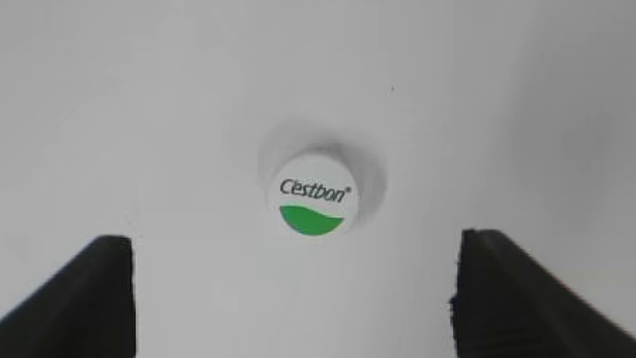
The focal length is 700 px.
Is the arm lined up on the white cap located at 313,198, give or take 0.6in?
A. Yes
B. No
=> B
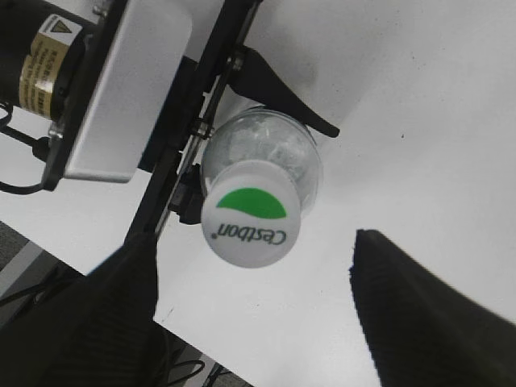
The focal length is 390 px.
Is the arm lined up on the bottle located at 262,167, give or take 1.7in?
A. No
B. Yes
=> B
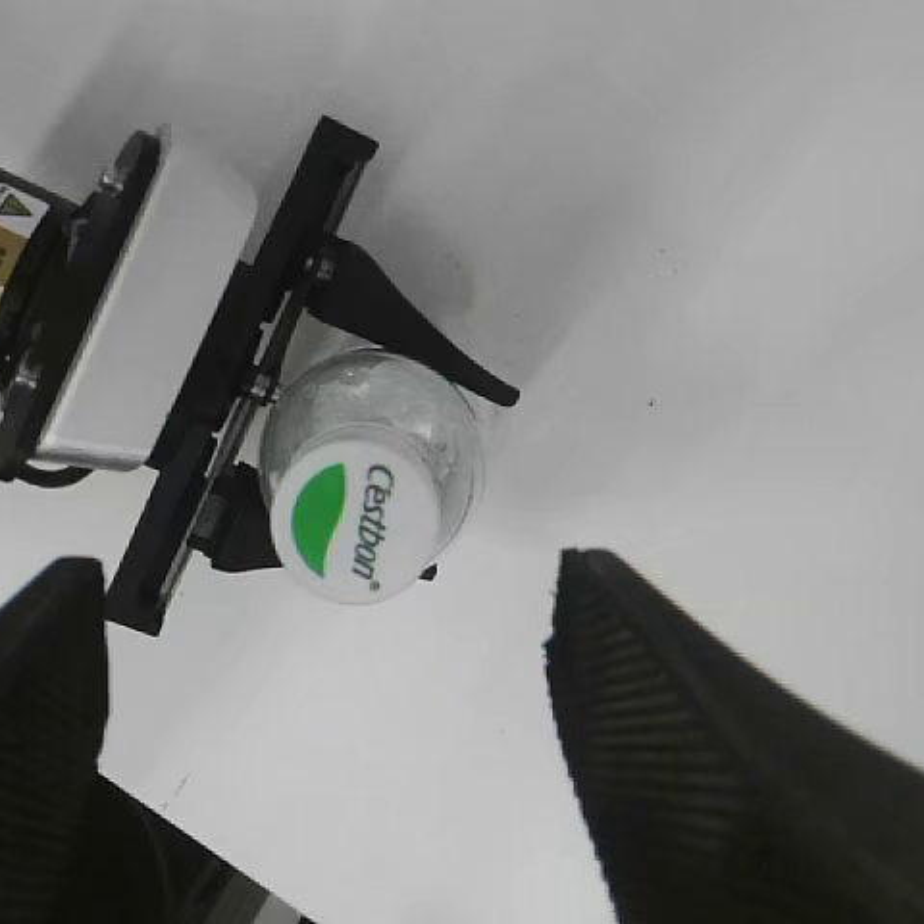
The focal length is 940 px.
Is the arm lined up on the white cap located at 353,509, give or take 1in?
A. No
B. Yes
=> B
